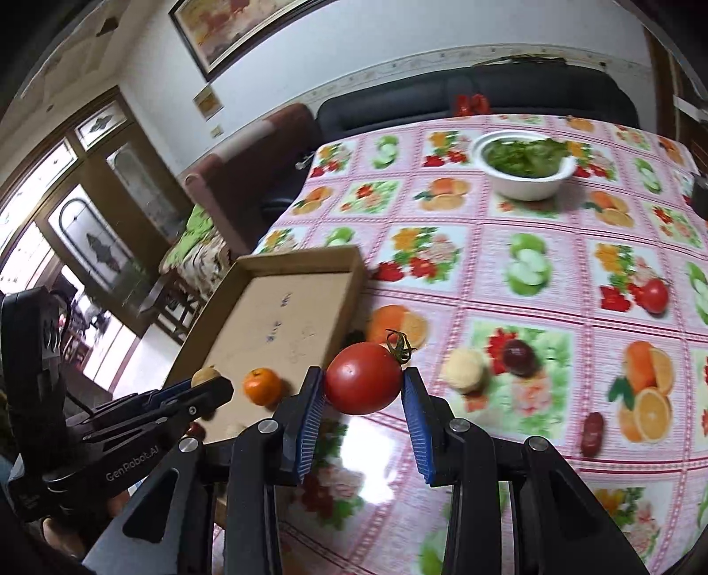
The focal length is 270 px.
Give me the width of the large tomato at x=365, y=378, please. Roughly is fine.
Roughly 34 mm

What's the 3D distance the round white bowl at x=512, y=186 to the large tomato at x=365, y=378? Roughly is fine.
Roughly 291 mm

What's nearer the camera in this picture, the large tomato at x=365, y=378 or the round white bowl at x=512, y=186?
The large tomato

